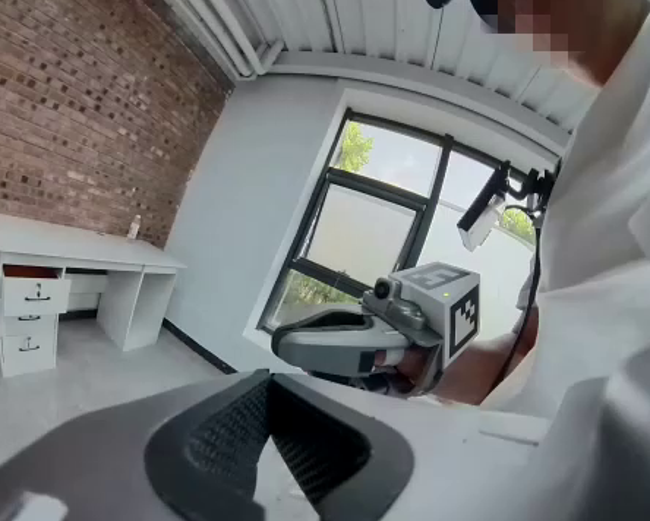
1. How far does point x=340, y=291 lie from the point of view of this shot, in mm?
1924
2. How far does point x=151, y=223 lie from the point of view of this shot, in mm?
1573
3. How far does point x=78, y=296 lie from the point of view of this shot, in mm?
992
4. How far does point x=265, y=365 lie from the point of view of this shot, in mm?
1600
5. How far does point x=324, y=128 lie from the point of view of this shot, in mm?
1727
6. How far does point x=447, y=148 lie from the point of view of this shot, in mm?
1864
